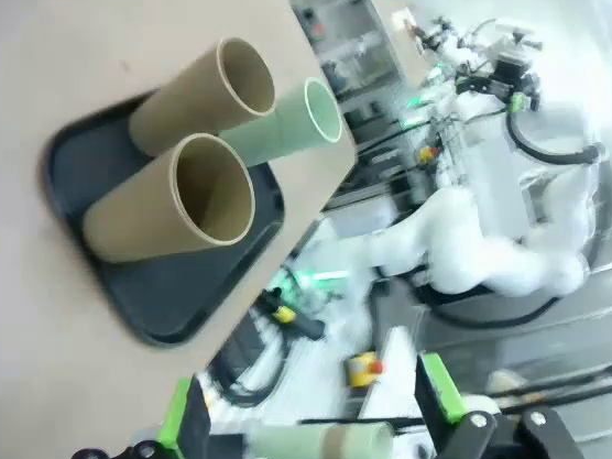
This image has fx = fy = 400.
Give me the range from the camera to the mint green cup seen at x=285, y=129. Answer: approx. 45.9 cm
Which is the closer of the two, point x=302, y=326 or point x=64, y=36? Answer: point x=64, y=36
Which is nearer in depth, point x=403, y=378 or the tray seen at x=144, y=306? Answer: the tray seen at x=144, y=306
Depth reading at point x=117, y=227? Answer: approx. 30.0 cm
